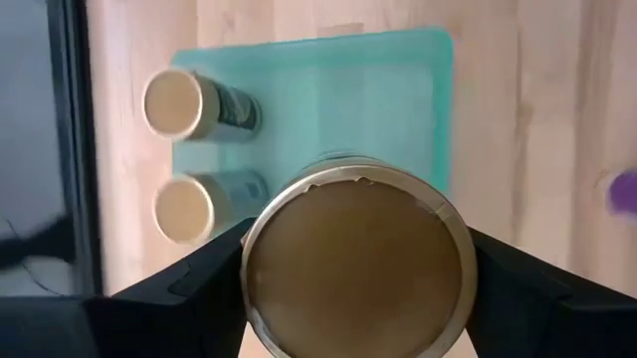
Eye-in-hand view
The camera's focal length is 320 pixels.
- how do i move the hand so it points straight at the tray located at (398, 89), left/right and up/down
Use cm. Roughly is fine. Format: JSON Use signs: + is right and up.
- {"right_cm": 7, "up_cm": 3}
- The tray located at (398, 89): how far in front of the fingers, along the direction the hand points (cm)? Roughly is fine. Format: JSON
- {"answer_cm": 23}
